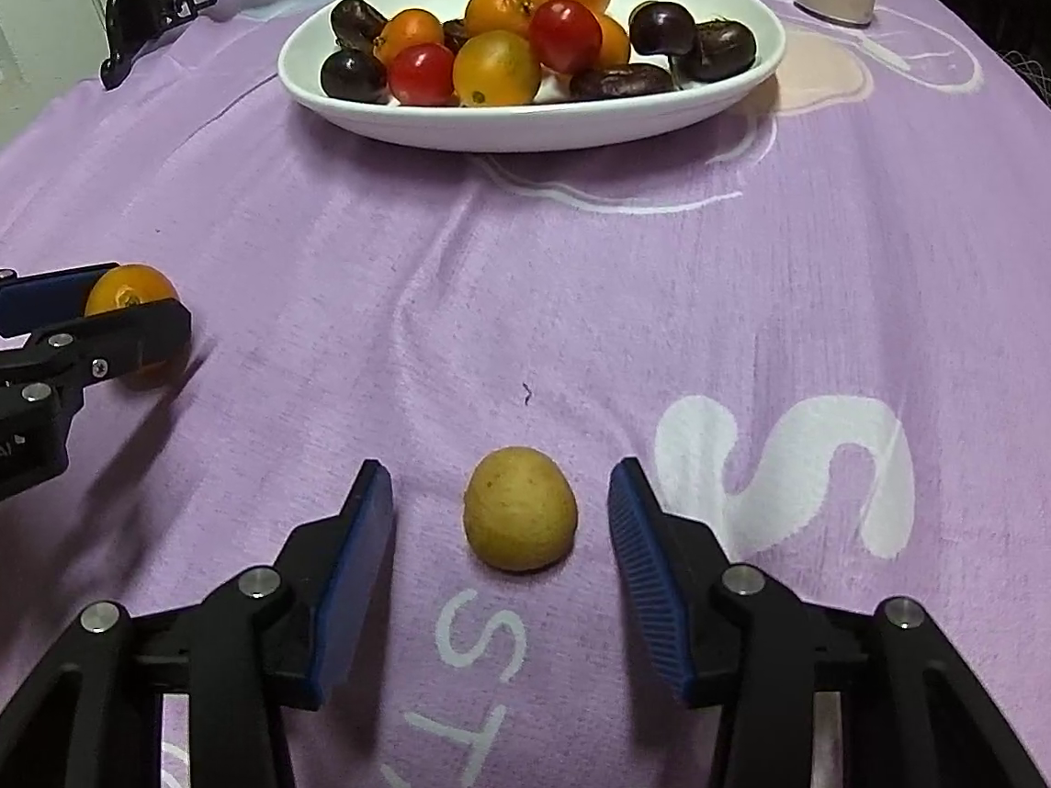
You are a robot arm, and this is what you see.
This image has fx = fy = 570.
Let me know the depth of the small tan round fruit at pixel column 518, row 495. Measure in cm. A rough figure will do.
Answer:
11 cm
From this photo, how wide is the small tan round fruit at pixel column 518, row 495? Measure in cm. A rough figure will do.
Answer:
2 cm
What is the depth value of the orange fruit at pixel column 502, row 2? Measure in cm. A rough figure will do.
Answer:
22 cm
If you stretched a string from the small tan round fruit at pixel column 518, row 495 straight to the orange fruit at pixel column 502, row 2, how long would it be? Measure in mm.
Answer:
205 mm
